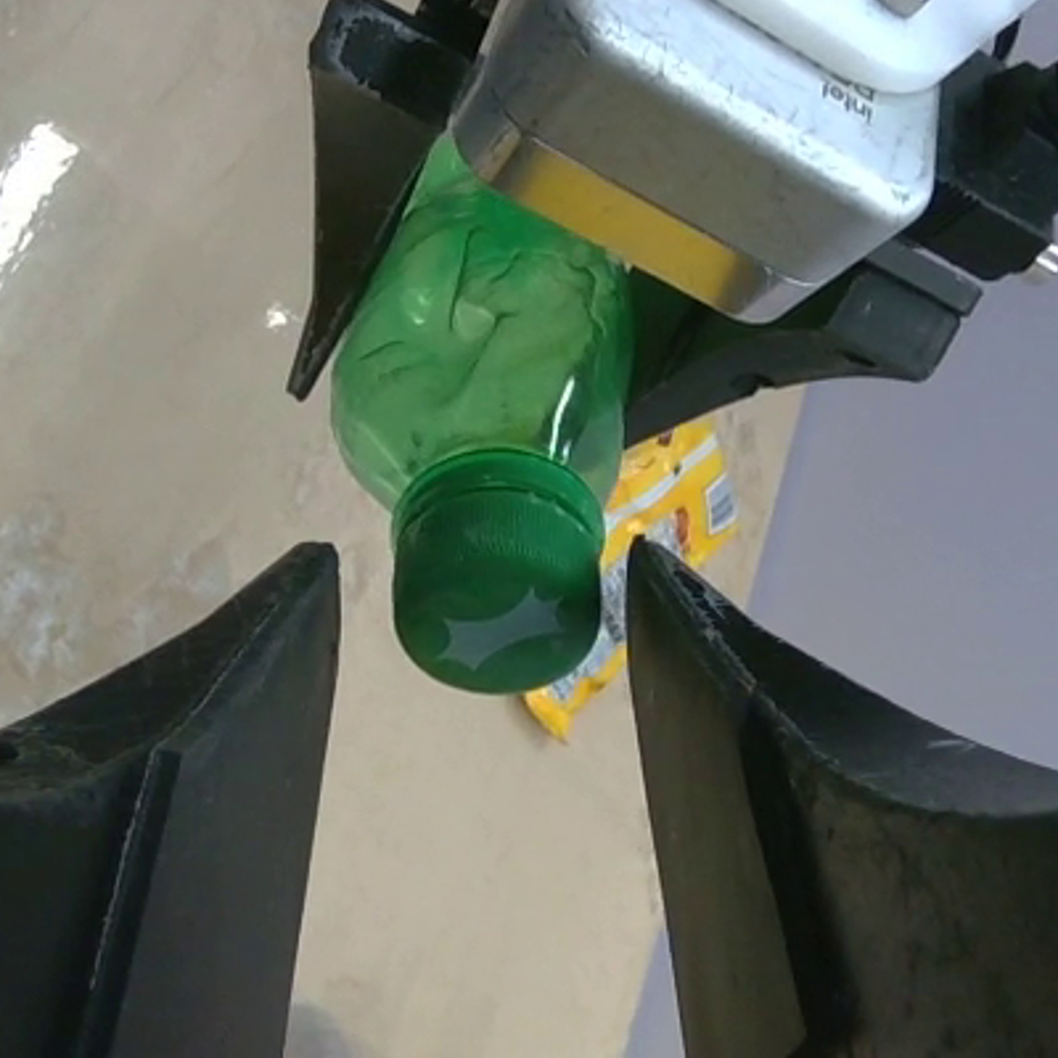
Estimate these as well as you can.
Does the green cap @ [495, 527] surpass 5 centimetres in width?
no
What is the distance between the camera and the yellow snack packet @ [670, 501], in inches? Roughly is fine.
27 inches
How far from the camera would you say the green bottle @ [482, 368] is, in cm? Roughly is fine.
18 centimetres
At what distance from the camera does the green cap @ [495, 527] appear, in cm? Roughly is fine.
14 centimetres
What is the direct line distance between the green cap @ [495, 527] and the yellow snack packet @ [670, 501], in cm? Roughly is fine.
55 centimetres
